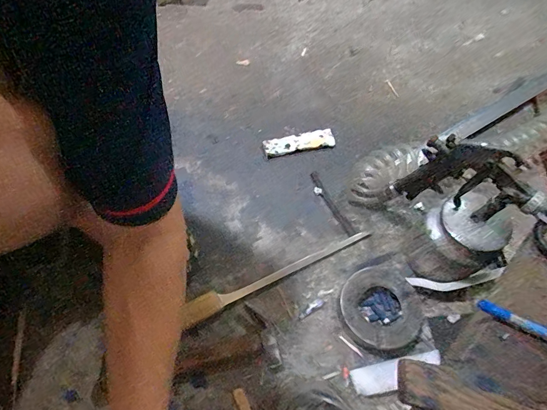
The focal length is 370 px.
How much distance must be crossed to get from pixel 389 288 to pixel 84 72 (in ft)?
1.557

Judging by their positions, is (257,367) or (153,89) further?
(257,367)

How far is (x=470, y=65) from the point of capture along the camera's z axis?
835 mm

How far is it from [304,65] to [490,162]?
489 mm

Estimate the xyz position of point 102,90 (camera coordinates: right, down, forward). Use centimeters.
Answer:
(-12.8, -8.5, 26.4)

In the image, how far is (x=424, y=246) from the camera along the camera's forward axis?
55.1cm

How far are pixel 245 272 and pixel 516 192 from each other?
0.358 meters

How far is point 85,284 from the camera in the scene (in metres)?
0.517

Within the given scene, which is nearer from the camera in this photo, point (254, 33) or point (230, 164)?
point (230, 164)

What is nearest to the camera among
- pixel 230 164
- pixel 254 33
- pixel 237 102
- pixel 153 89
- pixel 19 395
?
pixel 153 89

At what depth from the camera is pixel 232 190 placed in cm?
63.9

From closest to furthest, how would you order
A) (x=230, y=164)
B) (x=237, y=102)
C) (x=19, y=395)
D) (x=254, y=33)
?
(x=19, y=395) → (x=230, y=164) → (x=237, y=102) → (x=254, y=33)

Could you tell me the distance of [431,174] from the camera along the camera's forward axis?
1.660 ft

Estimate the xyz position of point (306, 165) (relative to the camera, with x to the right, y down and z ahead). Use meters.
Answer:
(0.057, -0.069, 0.664)

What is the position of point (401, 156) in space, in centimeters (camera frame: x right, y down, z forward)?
(20.5, -7.8, 61.8)

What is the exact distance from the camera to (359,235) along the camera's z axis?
615 mm

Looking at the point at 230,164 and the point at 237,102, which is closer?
the point at 230,164

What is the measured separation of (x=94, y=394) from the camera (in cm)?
47.2

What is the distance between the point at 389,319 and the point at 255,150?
355 mm

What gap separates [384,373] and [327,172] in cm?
32.4

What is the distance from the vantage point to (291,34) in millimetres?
841

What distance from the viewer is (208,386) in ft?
1.609

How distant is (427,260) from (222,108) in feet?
1.509
